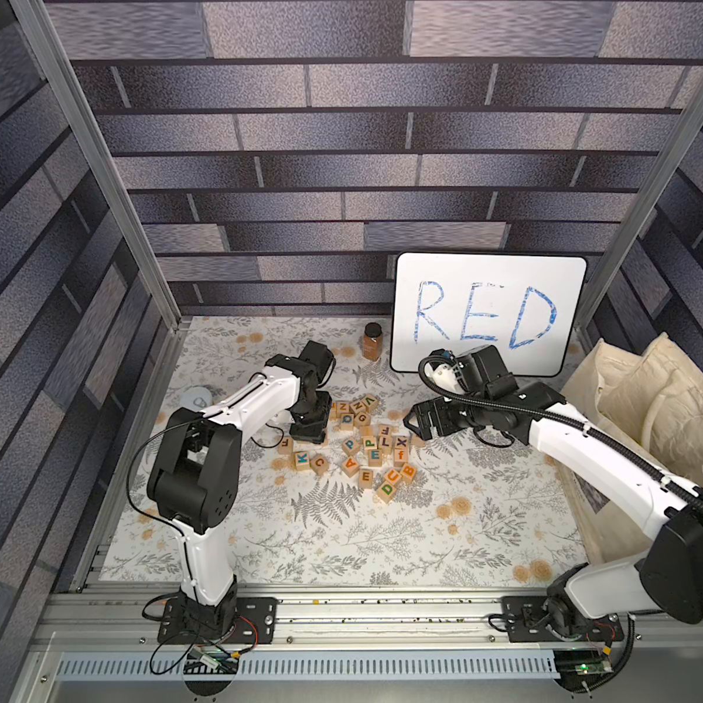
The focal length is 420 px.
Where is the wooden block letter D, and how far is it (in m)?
(385, 491), 0.882 m
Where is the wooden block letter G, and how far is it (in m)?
(319, 463), 0.921 m
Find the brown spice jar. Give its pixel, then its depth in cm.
(373, 340), 107.9 cm
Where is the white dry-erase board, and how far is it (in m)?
(528, 306), 0.966 m
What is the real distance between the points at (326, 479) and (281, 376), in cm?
35.9
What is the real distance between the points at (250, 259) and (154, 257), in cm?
24.6
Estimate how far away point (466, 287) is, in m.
0.96
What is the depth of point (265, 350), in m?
1.17
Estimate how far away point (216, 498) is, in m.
0.50
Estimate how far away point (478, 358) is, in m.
0.64
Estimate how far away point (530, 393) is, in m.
0.60
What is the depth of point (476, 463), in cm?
95.5
